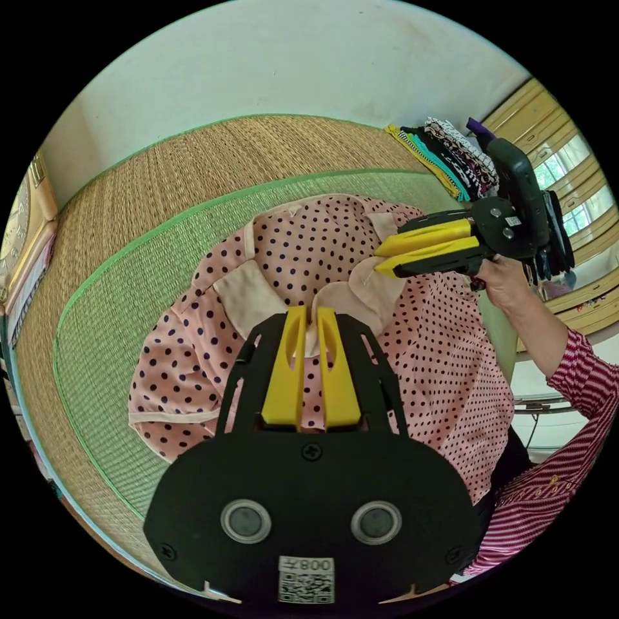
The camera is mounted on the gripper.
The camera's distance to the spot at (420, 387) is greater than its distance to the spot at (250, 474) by 18.1 centimeters.
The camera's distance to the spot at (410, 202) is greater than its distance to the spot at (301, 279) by 13.6 centimeters.
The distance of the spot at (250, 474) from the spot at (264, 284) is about 16.4 centimeters.
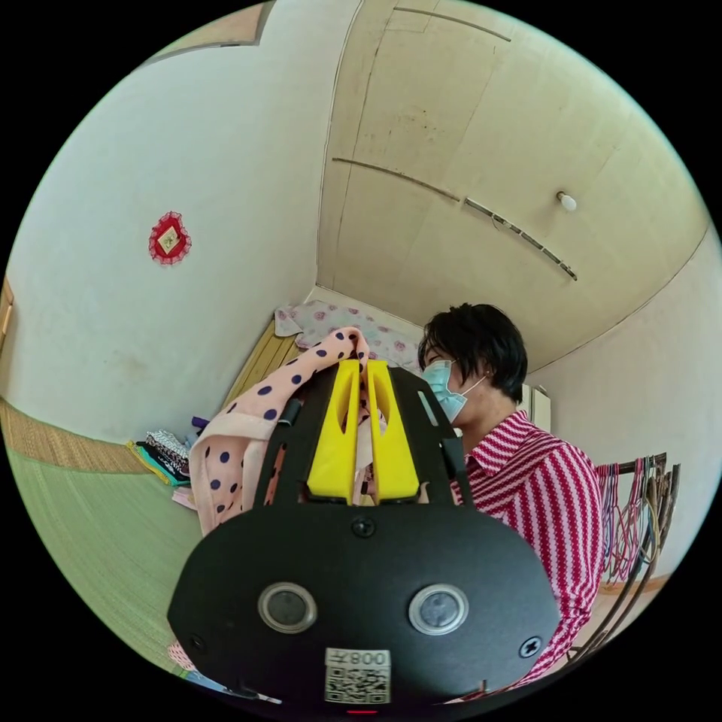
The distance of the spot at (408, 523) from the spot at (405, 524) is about 0.1 centimeters.
